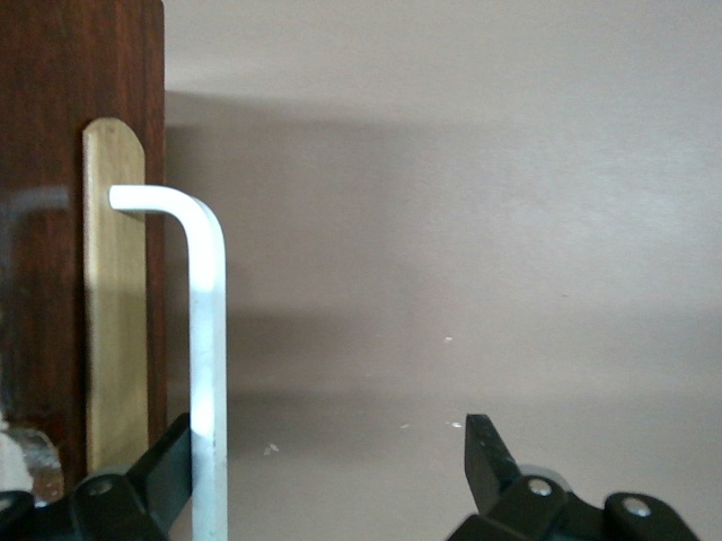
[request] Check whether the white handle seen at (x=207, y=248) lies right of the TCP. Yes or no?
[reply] No.
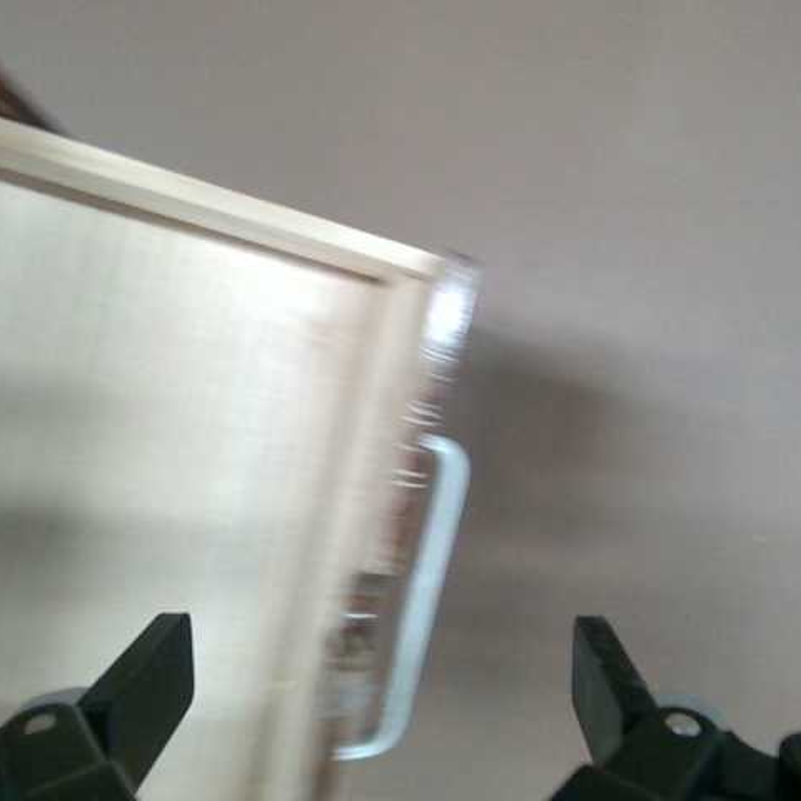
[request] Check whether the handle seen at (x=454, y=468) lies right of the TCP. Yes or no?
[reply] Yes.
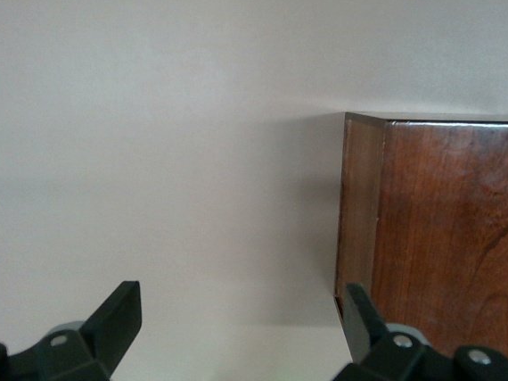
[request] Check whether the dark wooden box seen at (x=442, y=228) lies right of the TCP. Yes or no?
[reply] Yes.
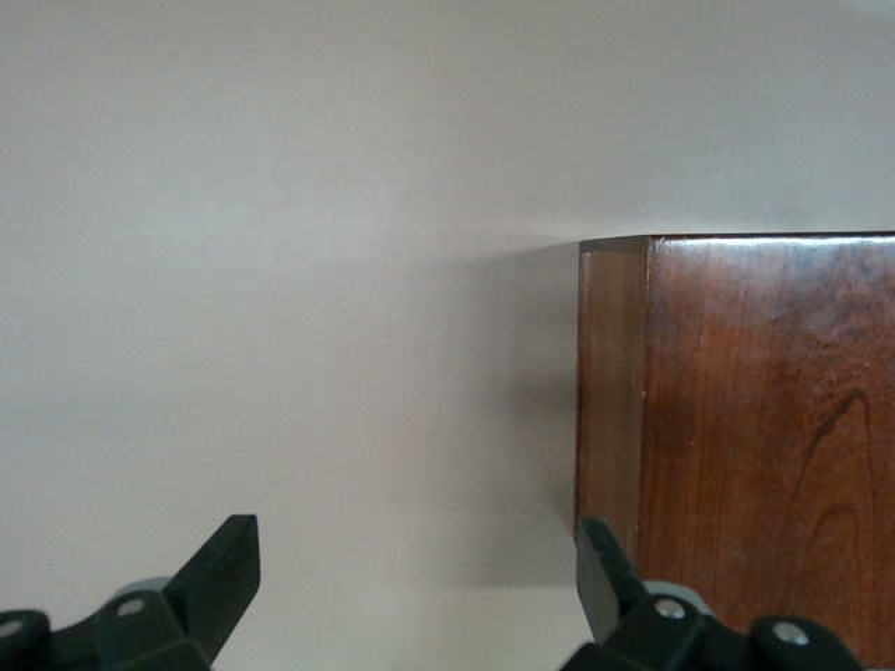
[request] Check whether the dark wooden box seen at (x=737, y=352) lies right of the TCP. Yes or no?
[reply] Yes.
